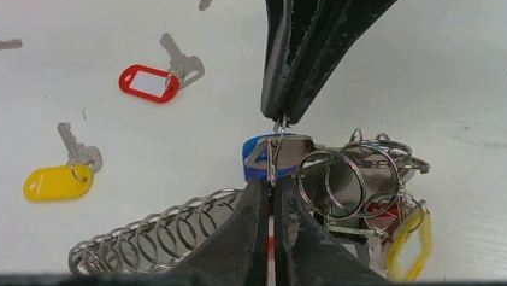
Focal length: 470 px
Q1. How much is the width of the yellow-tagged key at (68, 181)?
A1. ~2.1cm

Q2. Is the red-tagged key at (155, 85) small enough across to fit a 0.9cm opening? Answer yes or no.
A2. No

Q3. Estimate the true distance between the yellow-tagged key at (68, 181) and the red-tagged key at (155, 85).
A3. ~8.2cm

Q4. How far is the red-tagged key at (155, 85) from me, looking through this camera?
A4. ~31.2cm

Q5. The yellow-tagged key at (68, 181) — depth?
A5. ~28.8cm

